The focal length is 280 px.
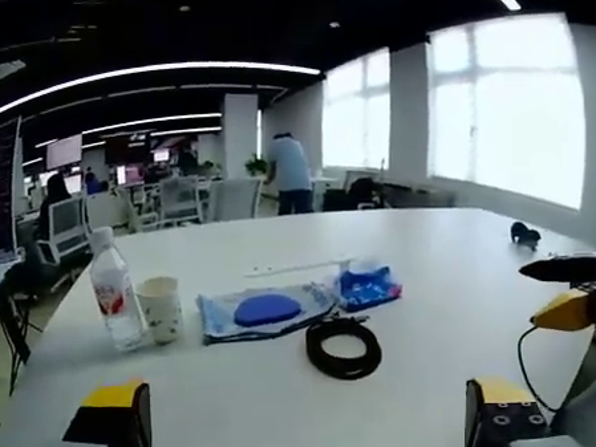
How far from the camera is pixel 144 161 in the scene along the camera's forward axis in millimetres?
2968

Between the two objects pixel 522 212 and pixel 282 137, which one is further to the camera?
pixel 282 137

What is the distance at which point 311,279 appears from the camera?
1.916ft

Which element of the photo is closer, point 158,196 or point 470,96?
point 470,96

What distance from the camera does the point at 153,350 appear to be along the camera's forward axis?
0.330 m

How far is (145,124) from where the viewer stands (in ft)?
17.213

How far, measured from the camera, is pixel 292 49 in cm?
393.6

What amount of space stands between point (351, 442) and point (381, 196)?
2997mm

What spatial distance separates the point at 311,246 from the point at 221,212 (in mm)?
1298

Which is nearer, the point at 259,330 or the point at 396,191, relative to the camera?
the point at 259,330

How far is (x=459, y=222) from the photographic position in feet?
4.056

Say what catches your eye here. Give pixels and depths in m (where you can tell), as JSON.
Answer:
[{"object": "standing person", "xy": [292, 173], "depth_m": 3.245}, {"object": "blue packet", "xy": [367, 288], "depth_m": 0.503}, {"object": "black cable coil", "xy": [341, 349]}, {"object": "paper cup", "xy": [161, 308], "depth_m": 0.335}, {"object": "white table", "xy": [286, 445], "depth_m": 0.201}, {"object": "water bottle", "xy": [113, 292]}]

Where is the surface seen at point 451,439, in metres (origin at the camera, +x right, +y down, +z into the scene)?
(0.157, 0.207, 0.185)

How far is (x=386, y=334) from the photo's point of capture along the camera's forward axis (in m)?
0.382

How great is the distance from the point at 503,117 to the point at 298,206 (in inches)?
96.69

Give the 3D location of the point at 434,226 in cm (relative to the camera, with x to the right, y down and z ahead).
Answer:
(59.2, -0.4, 112.3)

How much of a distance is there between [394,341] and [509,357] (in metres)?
0.188

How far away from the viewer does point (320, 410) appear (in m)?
0.245
